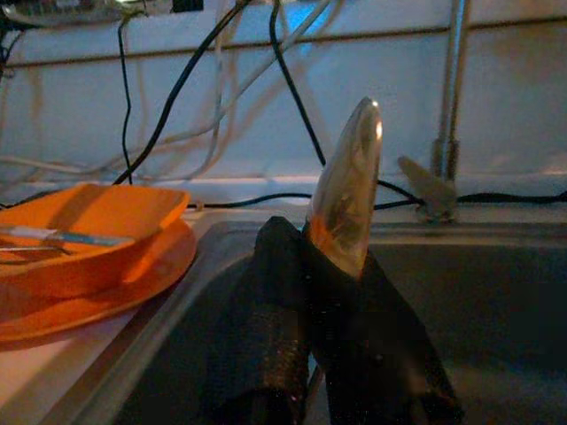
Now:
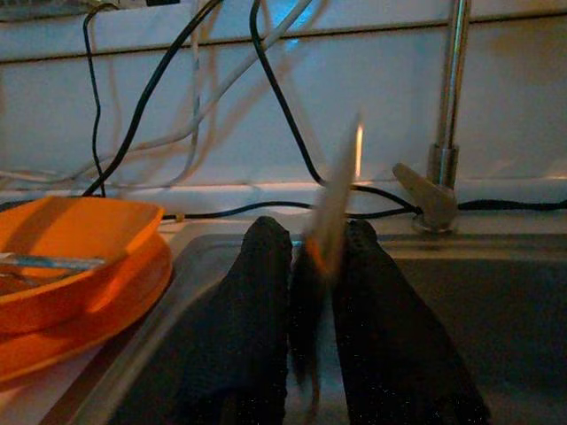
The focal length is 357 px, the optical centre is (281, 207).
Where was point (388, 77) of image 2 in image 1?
[394, 78]
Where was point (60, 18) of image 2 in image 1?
[98, 24]
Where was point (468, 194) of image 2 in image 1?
[468, 187]
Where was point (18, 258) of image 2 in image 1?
[61, 235]
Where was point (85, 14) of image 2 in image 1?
[119, 20]
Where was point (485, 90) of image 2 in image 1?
[485, 90]
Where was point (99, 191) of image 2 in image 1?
[127, 182]
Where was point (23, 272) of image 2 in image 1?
[65, 246]
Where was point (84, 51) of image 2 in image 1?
[118, 54]
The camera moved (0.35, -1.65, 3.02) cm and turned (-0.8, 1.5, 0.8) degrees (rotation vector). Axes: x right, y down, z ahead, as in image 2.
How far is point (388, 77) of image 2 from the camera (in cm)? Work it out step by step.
Match in image 1: (394, 78)
Lens distortion: small
Corrected for the turn = (394, 78) rotated by (0.8, -1.5, -0.8) degrees = (383, 72)
Disparity in x = 383 - 388 = -5 px, too small to triangulate
Estimated depth ≈ 33.2 cm
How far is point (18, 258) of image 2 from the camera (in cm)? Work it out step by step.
Match in image 1: (61, 235)
Lens distortion: small
Corrected for the turn = (61, 235) rotated by (0.8, -1.5, -0.8) degrees = (49, 234)
Disparity in x = 49 - 18 = 31 px
Pixels from centre = 49 - 281 = -232 px
Depth = (focal length · move right - pixels from centre · move ahead) / disparity = (357 · 0.35 - (-232) · 3.02) / 31 = (124.95 - (-700.64)) / 31 = 825.59 / 31 = 26.6 cm
